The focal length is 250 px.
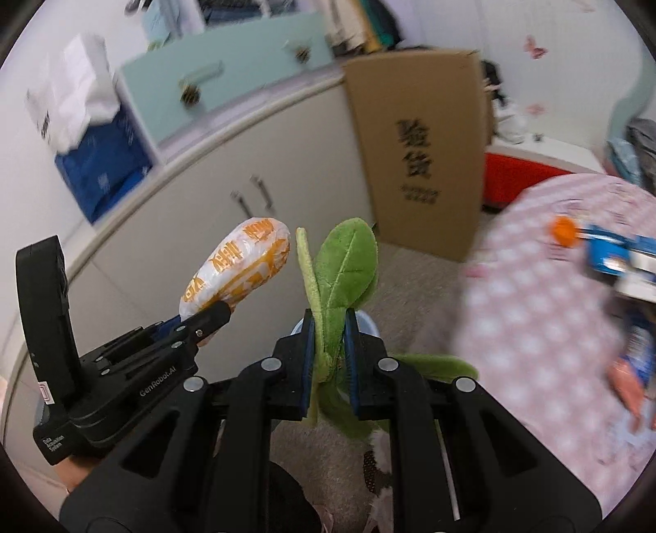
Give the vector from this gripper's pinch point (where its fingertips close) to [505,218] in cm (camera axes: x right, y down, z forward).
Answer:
(15.8, -6.8, 5.9)

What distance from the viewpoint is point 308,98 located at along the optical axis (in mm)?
656

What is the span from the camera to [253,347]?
2.433ft

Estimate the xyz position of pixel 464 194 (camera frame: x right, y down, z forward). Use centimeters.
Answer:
(47.3, -20.3, 78.5)

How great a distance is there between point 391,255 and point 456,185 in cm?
46.3

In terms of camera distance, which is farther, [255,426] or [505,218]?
[505,218]

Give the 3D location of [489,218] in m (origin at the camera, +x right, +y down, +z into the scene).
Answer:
(0.811, -0.173, 1.099)

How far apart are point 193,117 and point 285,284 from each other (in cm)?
56.6

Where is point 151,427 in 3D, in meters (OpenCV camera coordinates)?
(-0.048, 0.047, 0.042)

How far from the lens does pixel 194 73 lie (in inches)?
17.55

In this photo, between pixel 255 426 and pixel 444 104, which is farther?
pixel 444 104

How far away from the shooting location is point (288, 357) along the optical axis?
0.279 ft

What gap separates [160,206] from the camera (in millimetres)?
419

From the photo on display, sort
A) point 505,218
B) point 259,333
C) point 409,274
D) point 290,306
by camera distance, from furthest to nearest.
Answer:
point 409,274 > point 290,306 > point 259,333 > point 505,218

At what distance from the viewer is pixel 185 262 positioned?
497 mm

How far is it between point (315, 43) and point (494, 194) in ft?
3.407

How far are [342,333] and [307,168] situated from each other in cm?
70.0

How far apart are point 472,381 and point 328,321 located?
6.6 centimetres

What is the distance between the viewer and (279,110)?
1.940ft

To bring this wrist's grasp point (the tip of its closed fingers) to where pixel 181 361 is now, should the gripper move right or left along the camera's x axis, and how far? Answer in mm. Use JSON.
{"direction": "left", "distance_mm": 71}

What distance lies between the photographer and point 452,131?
25.51 inches

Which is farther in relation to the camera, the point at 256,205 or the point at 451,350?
the point at 256,205

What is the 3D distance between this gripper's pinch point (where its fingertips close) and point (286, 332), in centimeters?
78.3

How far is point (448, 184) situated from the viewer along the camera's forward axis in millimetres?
794

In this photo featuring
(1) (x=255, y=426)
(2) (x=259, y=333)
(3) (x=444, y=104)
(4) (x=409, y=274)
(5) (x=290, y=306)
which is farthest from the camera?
(4) (x=409, y=274)

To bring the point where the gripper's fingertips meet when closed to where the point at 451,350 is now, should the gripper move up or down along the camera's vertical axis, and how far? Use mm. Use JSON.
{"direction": "down", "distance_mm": 25}
